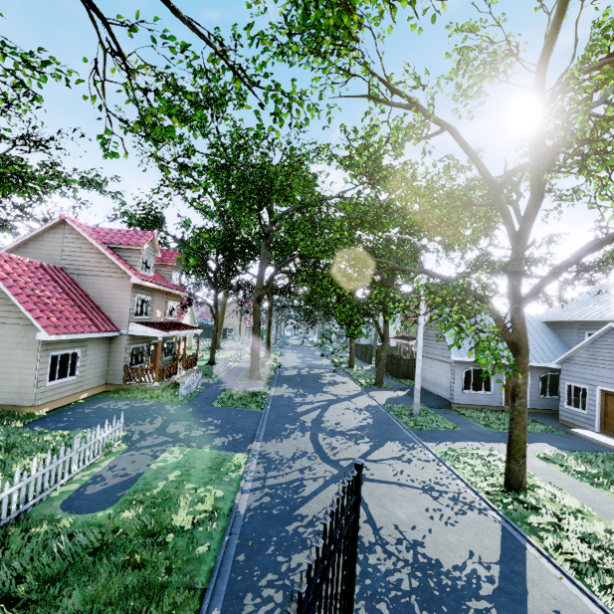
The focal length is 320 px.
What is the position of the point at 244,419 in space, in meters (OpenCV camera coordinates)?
(-2.95, 5.31, 14.96)

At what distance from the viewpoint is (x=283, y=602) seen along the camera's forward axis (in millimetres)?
5345

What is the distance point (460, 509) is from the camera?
28.5 feet

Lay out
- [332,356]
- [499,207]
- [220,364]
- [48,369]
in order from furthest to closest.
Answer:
[332,356] > [220,364] > [48,369] > [499,207]

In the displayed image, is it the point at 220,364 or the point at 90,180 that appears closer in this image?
the point at 220,364

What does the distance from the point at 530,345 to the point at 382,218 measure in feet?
43.8

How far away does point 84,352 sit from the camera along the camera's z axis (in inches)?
617

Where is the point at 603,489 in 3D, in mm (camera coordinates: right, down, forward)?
(9593, 5894, 10259)

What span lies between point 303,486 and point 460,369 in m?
14.5

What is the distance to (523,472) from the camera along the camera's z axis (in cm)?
969

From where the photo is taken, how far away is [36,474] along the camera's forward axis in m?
7.22

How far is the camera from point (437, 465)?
37.8 ft

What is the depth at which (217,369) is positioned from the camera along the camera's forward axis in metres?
25.4

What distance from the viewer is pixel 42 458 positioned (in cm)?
896

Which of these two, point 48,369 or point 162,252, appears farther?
point 162,252

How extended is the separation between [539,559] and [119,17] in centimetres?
1370

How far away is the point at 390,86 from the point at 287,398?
1669 cm

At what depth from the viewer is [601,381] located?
51.5 ft

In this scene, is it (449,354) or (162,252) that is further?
(162,252)

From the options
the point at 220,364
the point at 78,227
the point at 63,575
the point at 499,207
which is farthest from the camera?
the point at 220,364

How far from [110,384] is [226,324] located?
53.3m

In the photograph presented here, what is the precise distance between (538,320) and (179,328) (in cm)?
2533

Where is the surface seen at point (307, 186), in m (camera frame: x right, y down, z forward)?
(0.01, -8.66, 23.01)
